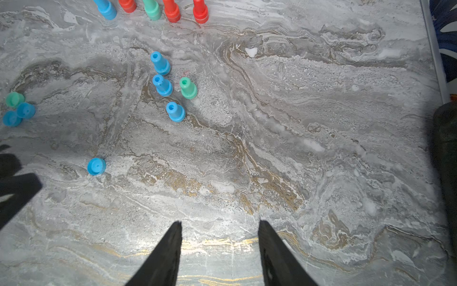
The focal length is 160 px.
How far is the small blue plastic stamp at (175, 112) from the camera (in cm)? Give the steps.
Actual size ≈ 3.2 cm
Edges: (166, 107), (184, 117)
Apparent size = √((184 − 166)² + (117 − 107)²) = 21 px
Depth = focal length × actual size / apparent size = 160 × 3.2 / 21 = 24.4 cm
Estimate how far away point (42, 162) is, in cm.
27.1
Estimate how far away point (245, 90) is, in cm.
27.1
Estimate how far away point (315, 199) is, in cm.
24.0
